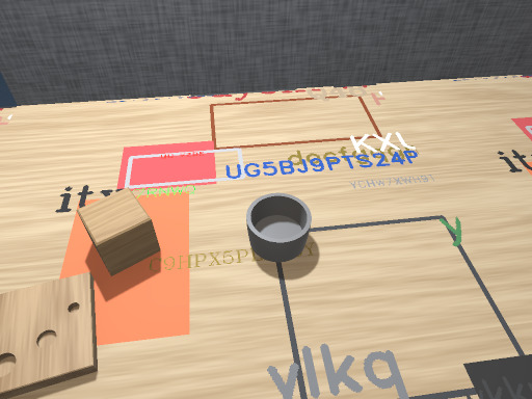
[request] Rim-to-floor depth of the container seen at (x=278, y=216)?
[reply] around 2.0 centimetres
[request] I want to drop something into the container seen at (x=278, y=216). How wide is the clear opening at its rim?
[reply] around 3.9 centimetres
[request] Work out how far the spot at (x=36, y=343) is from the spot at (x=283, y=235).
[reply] around 16.7 centimetres
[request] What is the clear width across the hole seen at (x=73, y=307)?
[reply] around 0.7 centimetres
